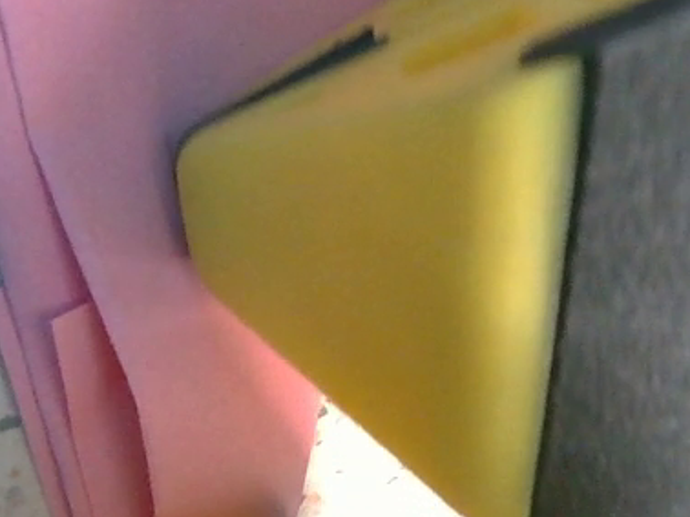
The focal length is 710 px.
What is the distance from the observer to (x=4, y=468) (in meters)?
0.065

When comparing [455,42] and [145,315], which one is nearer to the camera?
[455,42]

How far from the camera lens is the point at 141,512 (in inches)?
3.02

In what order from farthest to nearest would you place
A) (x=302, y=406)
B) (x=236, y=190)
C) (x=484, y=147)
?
(x=302, y=406)
(x=236, y=190)
(x=484, y=147)

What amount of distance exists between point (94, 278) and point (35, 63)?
20 millimetres

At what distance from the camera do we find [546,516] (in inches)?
1.92

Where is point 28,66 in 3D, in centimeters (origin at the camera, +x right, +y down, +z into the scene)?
(-2.7, -1.6, 6.1)

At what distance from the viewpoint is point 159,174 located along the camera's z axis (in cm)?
7.1

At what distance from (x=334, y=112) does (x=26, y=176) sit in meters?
0.031

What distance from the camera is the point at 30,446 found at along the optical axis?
2.62 inches

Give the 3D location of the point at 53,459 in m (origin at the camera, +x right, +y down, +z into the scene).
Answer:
(-0.029, 0.020, 0.069)

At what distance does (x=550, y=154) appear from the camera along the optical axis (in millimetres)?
38

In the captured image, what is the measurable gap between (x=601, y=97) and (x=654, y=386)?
0.057 ft

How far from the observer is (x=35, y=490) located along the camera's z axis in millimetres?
68

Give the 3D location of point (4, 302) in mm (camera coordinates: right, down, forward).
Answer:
(-31, 4, 63)

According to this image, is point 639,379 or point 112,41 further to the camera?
point 112,41

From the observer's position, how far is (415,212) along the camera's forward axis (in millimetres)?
44

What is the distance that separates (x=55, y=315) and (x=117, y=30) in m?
0.027

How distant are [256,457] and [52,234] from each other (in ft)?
0.125

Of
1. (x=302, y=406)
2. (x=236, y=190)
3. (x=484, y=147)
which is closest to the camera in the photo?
(x=484, y=147)

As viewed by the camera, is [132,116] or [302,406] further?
[302,406]

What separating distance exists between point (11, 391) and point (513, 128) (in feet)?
0.170

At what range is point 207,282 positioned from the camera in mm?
71
